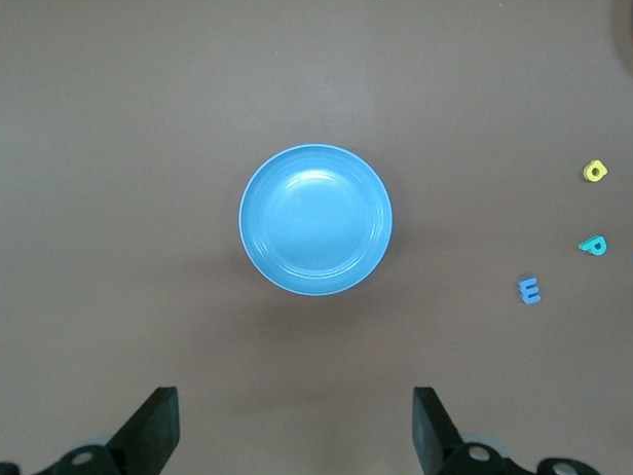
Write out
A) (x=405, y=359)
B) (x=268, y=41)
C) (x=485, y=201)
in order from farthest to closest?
1. (x=405, y=359)
2. (x=485, y=201)
3. (x=268, y=41)

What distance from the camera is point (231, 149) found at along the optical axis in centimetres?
52.2

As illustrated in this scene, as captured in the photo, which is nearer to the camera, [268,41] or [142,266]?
[268,41]

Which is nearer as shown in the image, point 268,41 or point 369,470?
point 268,41

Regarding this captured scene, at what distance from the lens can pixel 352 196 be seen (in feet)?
1.74

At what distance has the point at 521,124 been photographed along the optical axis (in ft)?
1.71

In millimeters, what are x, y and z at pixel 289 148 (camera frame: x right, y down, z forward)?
(-35, -116, 523)

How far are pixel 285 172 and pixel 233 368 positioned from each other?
290 mm

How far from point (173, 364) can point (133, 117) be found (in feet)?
1.12

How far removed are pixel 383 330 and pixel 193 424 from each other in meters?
0.32

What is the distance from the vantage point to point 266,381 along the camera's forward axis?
57.7 cm

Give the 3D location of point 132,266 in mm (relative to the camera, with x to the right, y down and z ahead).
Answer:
(-253, 40, 547)

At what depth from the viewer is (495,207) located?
0.54 metres

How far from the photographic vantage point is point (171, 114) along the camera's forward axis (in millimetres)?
515

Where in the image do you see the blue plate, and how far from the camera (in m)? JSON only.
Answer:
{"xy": [315, 219], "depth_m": 0.534}

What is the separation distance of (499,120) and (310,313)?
1.187 feet

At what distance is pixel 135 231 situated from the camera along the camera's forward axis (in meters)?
0.54

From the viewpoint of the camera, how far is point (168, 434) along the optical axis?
0.14 meters
